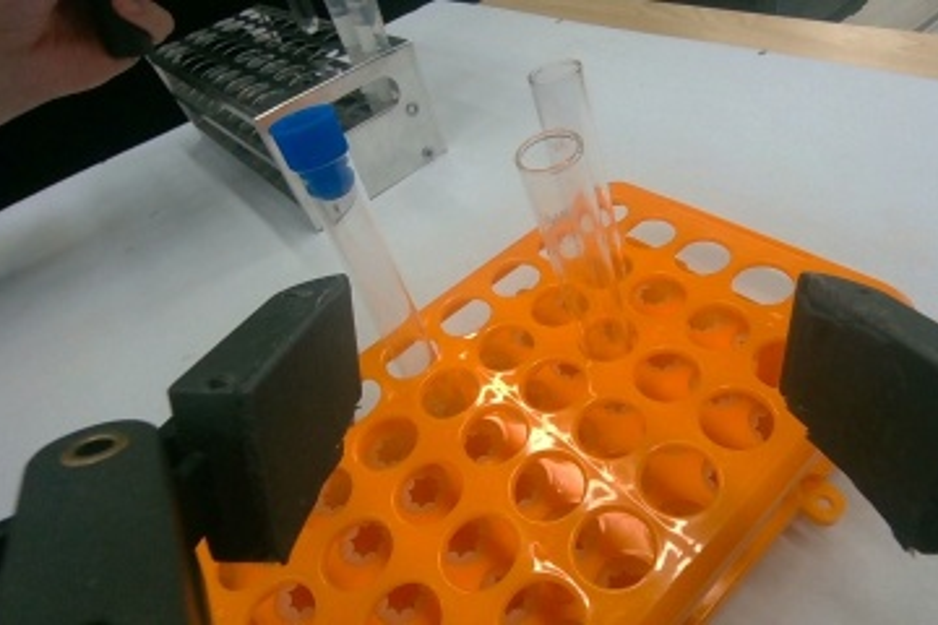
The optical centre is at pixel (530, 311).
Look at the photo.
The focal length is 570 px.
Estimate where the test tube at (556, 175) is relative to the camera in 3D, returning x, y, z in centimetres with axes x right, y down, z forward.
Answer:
(0.5, -2.8, 11.8)
